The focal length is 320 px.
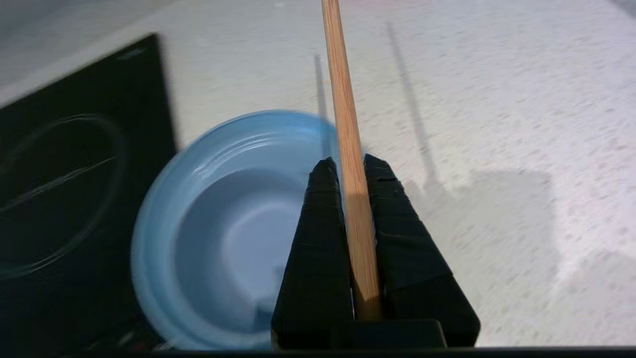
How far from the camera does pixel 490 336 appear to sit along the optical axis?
0.195 metres

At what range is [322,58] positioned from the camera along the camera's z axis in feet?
1.093

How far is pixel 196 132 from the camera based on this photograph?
0.338m

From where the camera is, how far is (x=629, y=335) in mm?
178

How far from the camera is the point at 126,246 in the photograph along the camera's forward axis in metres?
0.289

